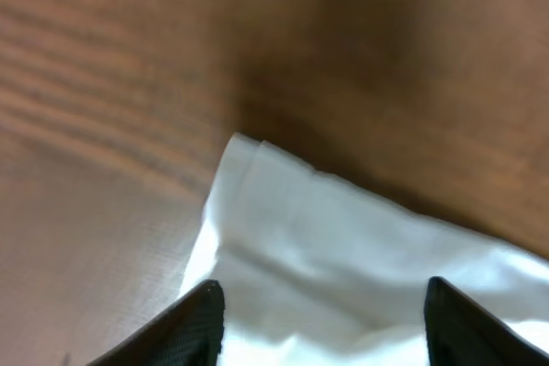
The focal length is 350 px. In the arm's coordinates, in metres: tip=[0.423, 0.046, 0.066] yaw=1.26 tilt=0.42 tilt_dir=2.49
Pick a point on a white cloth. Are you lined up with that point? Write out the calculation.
White cloth: at (322, 258)
Where the gripper would land: (292, 232)
Error right in the picture ≈ 0.015 m
Error up in the picture ≈ -0.013 m
Picture right, in the arm's axes = (cos(yaw), sin(yaw)) = (cos(1.26), sin(1.26)) = (0.306, 0.952)
Picture up, in the arm's axes = (-sin(yaw), cos(yaw)) = (-0.952, 0.306)
Move = error right × picture right + error up × picture up = 0.015 × (0.306, 0.952) + (-0.013) × (-0.952, 0.306) = (0.017, 0.010) m
New position = tip + move = (0.423, 0.046) + (0.017, 0.010) = (0.440, 0.056) m
Distance to move = √(0.017² + 0.010²) = 0.01972 m
Lined up (within 0.02 m)? 0.01972 < 0.02, so yes
